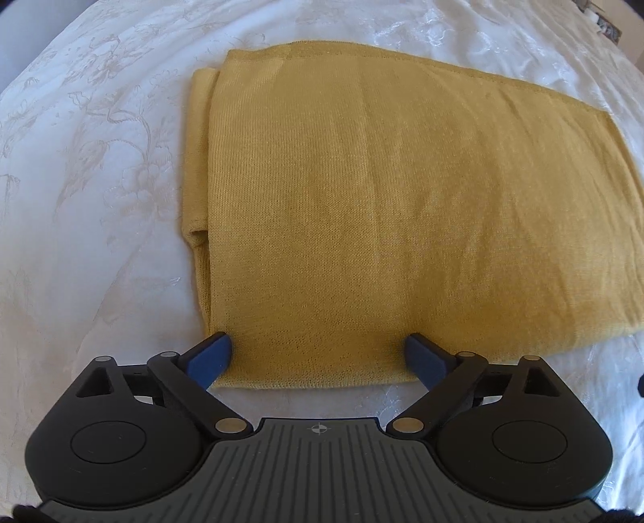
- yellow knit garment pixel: <382, 202>
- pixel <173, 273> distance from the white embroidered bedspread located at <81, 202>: 10.1 cm
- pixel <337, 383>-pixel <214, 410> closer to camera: pixel <214, 410>
